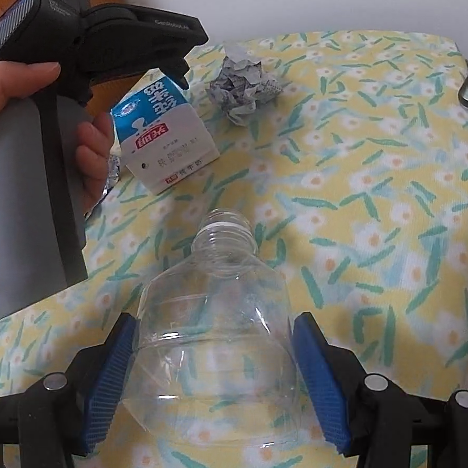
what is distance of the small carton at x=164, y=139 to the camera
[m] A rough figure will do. 0.22 metres or so.
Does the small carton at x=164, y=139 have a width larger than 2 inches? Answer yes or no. Yes.
